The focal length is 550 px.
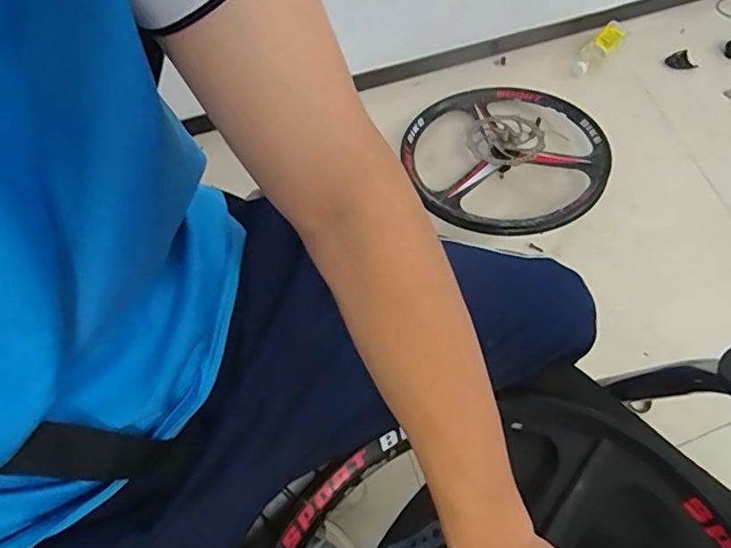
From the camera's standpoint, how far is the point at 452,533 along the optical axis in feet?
1.08

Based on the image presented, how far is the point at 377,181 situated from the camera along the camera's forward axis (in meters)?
0.27

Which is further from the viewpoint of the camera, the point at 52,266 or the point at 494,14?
the point at 494,14

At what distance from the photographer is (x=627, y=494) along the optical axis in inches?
16.46

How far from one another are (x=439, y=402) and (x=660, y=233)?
3.310ft

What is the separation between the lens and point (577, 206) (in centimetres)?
96.4

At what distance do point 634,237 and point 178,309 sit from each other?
3.111 ft

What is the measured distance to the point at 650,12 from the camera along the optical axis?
132.5cm

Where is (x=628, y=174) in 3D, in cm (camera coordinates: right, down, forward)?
(60.8, -22.9, 120.3)

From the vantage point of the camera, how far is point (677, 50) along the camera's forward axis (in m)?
1.27

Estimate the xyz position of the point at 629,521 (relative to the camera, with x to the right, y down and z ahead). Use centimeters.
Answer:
(21.8, 20.4, 43.5)

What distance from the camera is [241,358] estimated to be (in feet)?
1.60

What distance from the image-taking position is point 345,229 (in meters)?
0.28

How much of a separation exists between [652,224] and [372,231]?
1030 millimetres

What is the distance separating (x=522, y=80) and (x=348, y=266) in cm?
114.6

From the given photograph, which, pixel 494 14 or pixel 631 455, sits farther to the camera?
pixel 494 14

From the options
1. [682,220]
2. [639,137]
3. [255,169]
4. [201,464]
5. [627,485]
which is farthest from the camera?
[639,137]

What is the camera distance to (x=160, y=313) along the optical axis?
1.422ft

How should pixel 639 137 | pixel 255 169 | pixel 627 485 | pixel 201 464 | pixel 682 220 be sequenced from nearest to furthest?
1. pixel 255 169
2. pixel 627 485
3. pixel 201 464
4. pixel 682 220
5. pixel 639 137

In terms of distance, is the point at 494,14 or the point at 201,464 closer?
the point at 201,464

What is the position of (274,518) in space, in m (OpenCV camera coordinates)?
(-0.085, 0.232, 0.536)

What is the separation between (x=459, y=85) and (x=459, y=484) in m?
1.06

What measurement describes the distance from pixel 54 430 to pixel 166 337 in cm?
9.7
